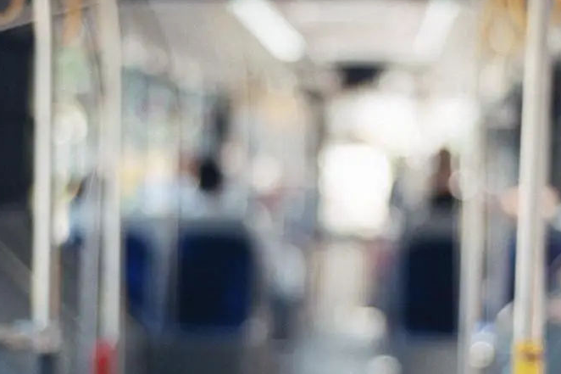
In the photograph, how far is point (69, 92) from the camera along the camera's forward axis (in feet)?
19.8

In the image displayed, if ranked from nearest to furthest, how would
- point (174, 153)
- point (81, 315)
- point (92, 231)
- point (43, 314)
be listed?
point (43, 314)
point (92, 231)
point (81, 315)
point (174, 153)

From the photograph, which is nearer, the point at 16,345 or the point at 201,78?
the point at 16,345

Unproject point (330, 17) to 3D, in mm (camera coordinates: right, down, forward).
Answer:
(371, -1244, 8494)

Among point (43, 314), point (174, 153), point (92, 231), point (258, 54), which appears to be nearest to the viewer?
point (43, 314)

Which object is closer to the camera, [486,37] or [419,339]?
[486,37]

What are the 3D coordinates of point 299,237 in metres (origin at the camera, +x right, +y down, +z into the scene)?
(0.21, 0.55, 12.50)

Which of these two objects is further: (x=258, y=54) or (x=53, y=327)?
(x=258, y=54)

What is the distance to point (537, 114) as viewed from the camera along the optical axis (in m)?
2.50

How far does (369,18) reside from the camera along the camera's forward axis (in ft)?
27.9

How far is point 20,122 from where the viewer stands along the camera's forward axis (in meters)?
5.19

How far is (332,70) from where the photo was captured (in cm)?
1288

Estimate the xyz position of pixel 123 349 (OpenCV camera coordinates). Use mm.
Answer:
(-659, 684, 4901)

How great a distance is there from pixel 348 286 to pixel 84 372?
9.11 metres

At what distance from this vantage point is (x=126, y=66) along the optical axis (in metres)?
8.42

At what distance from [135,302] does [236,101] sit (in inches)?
221

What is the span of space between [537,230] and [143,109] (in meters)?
5.92

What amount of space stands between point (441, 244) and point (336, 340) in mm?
6061

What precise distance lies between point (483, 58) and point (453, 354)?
185 cm

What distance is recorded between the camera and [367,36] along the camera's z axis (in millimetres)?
9971

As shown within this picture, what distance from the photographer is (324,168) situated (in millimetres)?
13777

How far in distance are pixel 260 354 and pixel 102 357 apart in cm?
248

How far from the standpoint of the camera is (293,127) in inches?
525
